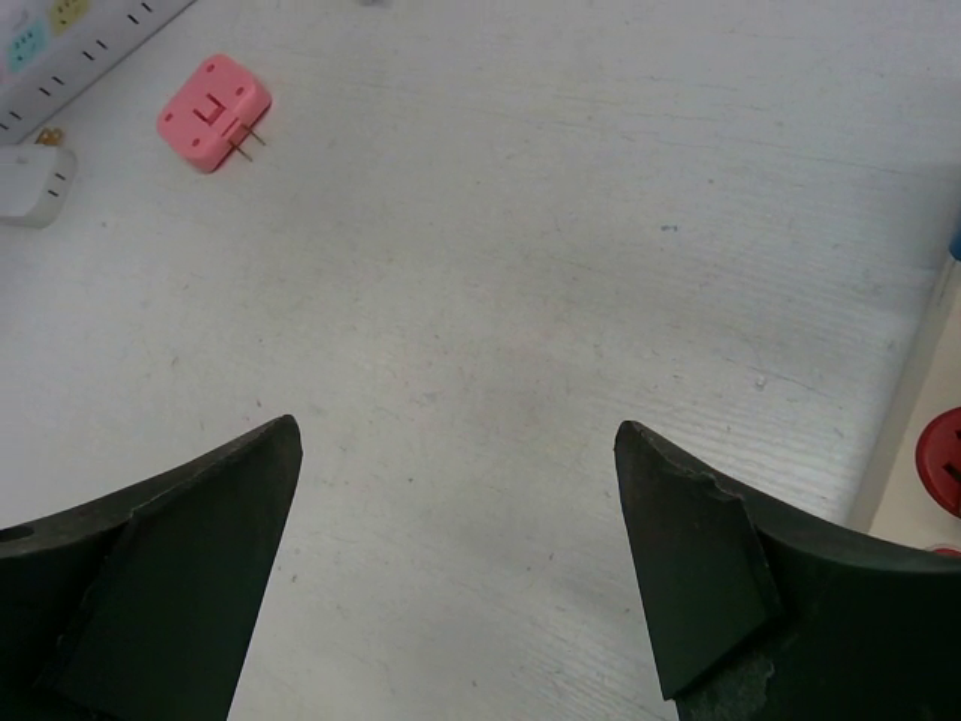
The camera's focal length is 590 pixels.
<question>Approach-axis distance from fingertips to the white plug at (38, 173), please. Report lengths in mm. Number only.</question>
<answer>268</answer>
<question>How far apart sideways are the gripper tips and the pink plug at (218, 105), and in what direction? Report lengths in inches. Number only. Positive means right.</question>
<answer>-6.0</answer>
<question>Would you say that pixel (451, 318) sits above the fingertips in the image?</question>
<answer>yes</answer>
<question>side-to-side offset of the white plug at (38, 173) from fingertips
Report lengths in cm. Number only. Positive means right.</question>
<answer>-29.6</answer>
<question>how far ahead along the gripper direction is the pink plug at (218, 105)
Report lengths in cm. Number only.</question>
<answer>26.1</answer>
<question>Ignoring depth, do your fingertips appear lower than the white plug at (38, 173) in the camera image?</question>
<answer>yes</answer>
